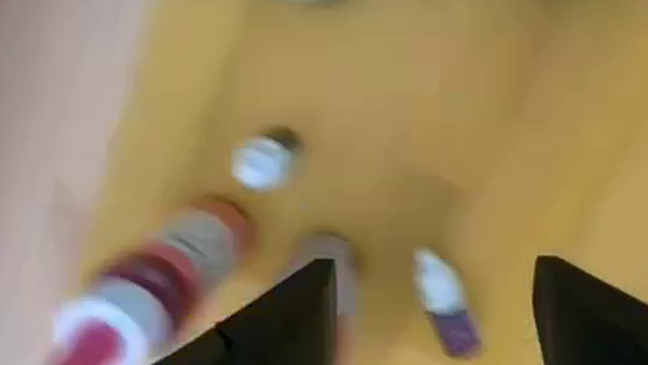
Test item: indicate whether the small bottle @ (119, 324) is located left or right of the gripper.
Left
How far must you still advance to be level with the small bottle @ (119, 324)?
Approximately 4.3 cm
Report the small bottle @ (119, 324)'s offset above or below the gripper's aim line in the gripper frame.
Down: 3.8 cm
